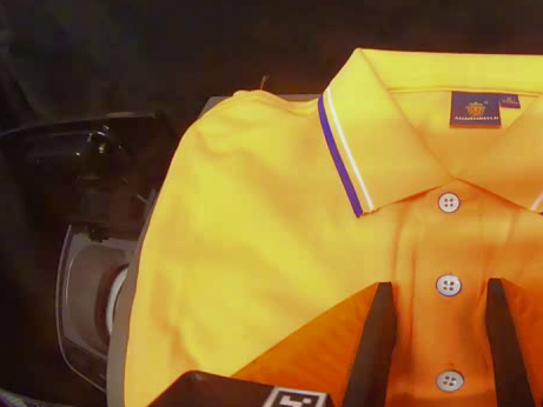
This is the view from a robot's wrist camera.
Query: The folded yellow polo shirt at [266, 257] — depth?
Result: Estimated at 191 mm.
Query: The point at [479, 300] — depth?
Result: Estimated at 135 mm.
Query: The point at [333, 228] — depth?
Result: Estimated at 185 mm.
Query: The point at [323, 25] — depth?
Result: Estimated at 546 mm.
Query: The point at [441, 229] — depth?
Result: Estimated at 159 mm.
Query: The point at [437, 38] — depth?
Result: Estimated at 505 mm.
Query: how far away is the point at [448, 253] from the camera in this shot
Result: Roughly 152 mm from the viewpoint.
